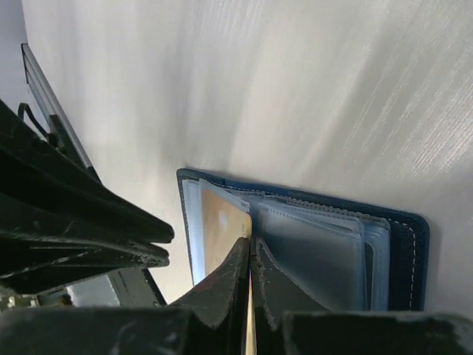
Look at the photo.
Question: which way from the gold credit card located at (226, 223) is the gripper in the image, left or right?
Answer: Right

Question: In terms of the image's left and right, which way does the card holder located at (407, 229) go to reach the gold credit card located at (226, 223)?
Answer: Left

Question: Look at the gold credit card located at (226, 223). Is the card holder located at (407, 229) farther from the camera than that, or closer?
Answer: Closer

